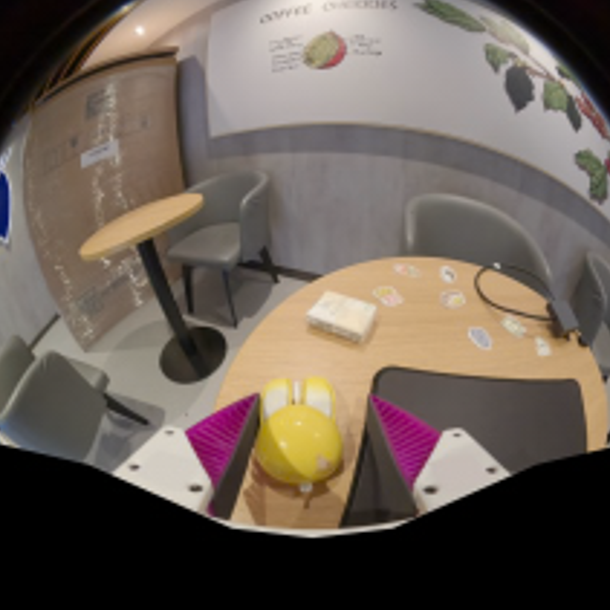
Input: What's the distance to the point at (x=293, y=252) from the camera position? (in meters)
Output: 1.633 meters, roughly.
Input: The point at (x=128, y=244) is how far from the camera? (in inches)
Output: Its depth is about 22.8 inches.
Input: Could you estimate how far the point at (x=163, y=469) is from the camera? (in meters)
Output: It's about 0.065 meters away.
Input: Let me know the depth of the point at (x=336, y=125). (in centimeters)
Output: The camera is 102.6 centimeters from the point at (x=336, y=125).
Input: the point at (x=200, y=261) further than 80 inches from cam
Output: No.
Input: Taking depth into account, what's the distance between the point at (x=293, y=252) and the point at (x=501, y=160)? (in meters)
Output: Close to 1.377 meters.
